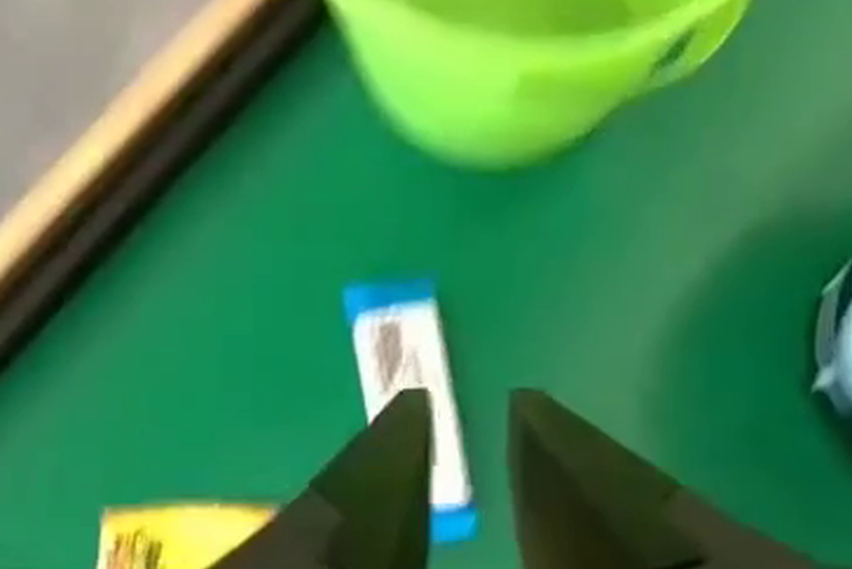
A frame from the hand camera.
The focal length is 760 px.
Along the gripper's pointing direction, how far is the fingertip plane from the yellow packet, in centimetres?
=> ~12.4 cm
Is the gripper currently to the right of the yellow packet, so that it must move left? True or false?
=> true
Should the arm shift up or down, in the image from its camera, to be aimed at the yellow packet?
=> down
